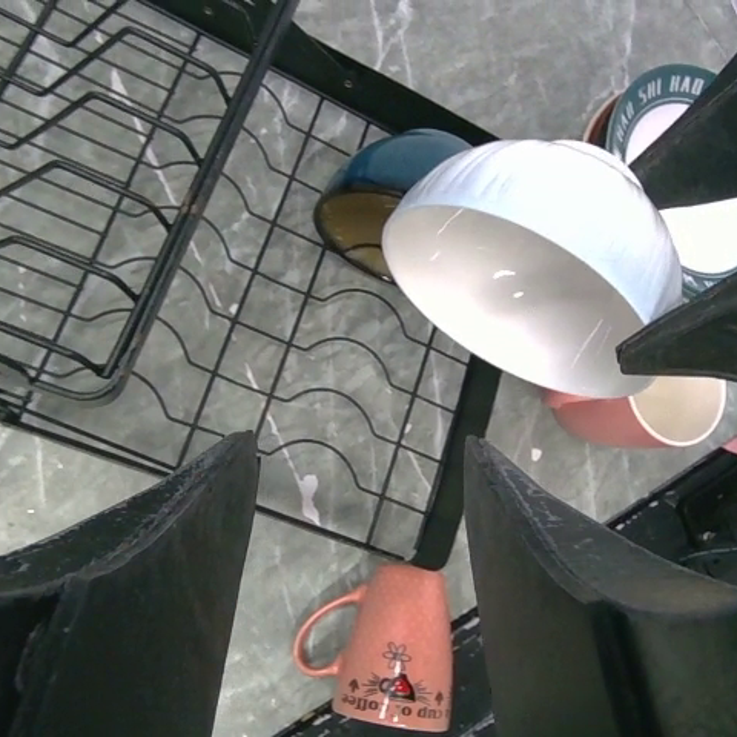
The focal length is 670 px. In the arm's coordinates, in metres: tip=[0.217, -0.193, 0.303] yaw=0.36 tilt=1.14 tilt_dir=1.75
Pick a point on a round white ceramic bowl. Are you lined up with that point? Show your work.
Round white ceramic bowl: pixel (530, 257)
Where the gripper would land if it went straight down: (204, 494)
Error right in the image ≈ 0.089 m
Error up in the image ≈ 0.084 m
Image right, in the arm's axes = (cos(yaw), sin(yaw)) = (cos(0.36), sin(0.36)) = (0.936, 0.352)
Image up, in the arm's axes = (-sin(yaw), cos(yaw)) = (-0.352, 0.936)
Move = error right × image right + error up × image up = 0.089 × (0.936, 0.352) + 0.084 × (-0.352, 0.936) = (0.054, 0.110) m
Goal = tip + move = (0.217, -0.193) + (0.054, 0.110) = (0.271, -0.083) m
Length of the move = √(0.054² + 0.110²) = 0.123 m
Lined up (within 0.02 m)? 0.123 ≥ 0.02, so no
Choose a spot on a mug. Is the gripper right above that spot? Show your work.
Mug: pixel (390, 671)
Where the gripper would land if it went straight down: (204, 494)
Error right in the image ≈ 0.103 m
Error up in the image ≈ -0.099 m
Image right, in the arm's axes = (cos(yaw), sin(yaw)) = (cos(0.36), sin(0.36)) = (0.936, 0.352)
Image up, in the arm's axes = (-sin(yaw), cos(yaw)) = (-0.352, 0.936)
Move = error right × image right + error up × image up = 0.103 × (0.936, 0.352) + (-0.099) × (-0.352, 0.936) = (0.131, -0.056) m
Goal = tip + move = (0.217, -0.193) + (0.131, -0.056) = (0.348, -0.249) m
Length of the move = √(0.131² + (-0.056)²) = 0.142 m
Lined up (within 0.02 m)? 0.142 ≥ 0.02, so no
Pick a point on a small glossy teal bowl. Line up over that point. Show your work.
Small glossy teal bowl: pixel (390, 165)
Where the gripper would land if it went straight down: (204, 494)
Error right in the image ≈ 0.072 m
Error up in the image ≈ 0.175 m
Image right, in the arm's axes = (cos(yaw), sin(yaw)) = (cos(0.36), sin(0.36)) = (0.936, 0.352)
Image up, in the arm's axes = (-sin(yaw), cos(yaw)) = (-0.352, 0.936)
Move = error right × image right + error up × image up = 0.072 × (0.936, 0.352) + 0.175 × (-0.352, 0.936) = (0.006, 0.189) m
Goal = tip + move = (0.217, -0.193) + (0.006, 0.189) = (0.223, -0.004) m
Length of the move = √(0.006² + 0.189²) = 0.189 m
Lined up to begin with (within 0.02 m)? 0.189 ≥ 0.02, so no
